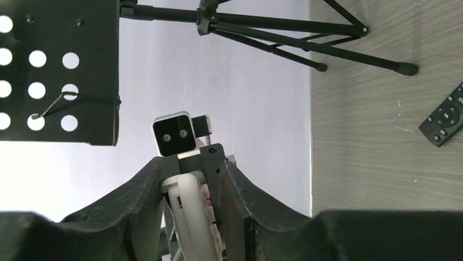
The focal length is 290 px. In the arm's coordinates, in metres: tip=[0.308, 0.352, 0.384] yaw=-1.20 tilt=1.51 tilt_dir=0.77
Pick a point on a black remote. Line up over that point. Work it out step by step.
Black remote: at (457, 109)
Going straight down, the gripper lands: right of the picture
Gap right in the picture ≈ -0.127 m
Gap up in the picture ≈ 0.103 m
Picture right, in the arm's axes = (cos(yaw), sin(yaw)) = (cos(-1.20), sin(-1.20)) = (0.362, -0.932)
Picture up, in the arm's axes = (-sin(yaw), cos(yaw)) = (0.932, 0.362)
Move = gap right × picture right + gap up × picture up = -0.127 × (0.362, -0.932) + 0.103 × (0.932, 0.362) = (0.050, 0.156) m
Target = tip + move = (0.308, 0.352) + (0.050, 0.156) = (0.358, 0.508) m
Distance to move = √(0.050² + 0.156²) = 0.164 m
Already lined up (within 0.02 m)? 0.164 ≥ 0.02, so no
